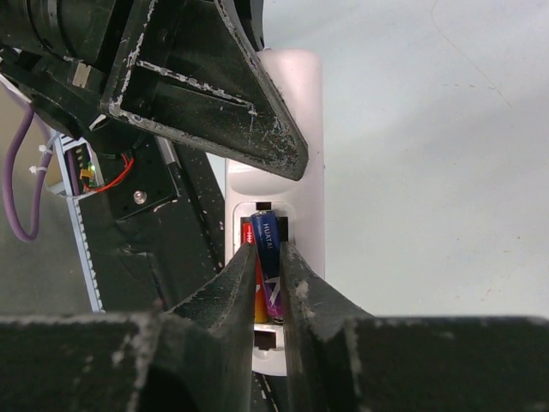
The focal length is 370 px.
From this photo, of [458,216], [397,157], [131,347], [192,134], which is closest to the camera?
[131,347]

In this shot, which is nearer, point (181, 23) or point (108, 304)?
point (181, 23)

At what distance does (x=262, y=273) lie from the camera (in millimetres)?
144

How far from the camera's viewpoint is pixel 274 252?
144 mm

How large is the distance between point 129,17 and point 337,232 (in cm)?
26.2

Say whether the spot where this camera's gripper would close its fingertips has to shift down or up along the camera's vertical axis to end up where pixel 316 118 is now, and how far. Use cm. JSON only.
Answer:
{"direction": "up", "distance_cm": 5.6}

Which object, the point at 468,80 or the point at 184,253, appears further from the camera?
the point at 468,80

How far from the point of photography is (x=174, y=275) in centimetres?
36.4

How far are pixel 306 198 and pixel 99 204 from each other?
1.044 ft

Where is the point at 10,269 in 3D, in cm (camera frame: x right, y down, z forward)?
(-28.4, 6.8, 38.9)

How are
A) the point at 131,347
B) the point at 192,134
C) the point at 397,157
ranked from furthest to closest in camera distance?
the point at 397,157 > the point at 192,134 > the point at 131,347

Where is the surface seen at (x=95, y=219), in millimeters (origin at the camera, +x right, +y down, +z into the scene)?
(-194, 14, 394)

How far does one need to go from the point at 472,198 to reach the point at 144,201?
32.8 centimetres

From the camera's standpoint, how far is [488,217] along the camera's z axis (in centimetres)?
34.3

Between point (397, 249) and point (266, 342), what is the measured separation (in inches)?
9.09

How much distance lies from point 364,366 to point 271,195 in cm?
12.6

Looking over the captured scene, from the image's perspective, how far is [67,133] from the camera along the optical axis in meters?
0.33

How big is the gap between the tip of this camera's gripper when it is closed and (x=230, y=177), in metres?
0.04

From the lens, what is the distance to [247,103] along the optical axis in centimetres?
14.7

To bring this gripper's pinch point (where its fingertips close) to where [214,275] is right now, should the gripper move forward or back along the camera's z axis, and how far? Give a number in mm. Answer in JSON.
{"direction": "forward", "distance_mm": 209}

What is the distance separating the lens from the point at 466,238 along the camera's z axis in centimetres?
34.0

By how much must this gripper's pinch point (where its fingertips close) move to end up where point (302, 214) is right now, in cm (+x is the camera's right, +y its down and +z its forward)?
(1.5, -1.4, 0.7)

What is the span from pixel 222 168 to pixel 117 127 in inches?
4.48

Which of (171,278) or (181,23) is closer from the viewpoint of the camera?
(181,23)

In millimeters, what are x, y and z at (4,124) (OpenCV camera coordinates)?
(-344, -103, 460)

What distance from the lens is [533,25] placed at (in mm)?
408

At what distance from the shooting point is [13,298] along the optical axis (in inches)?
14.83
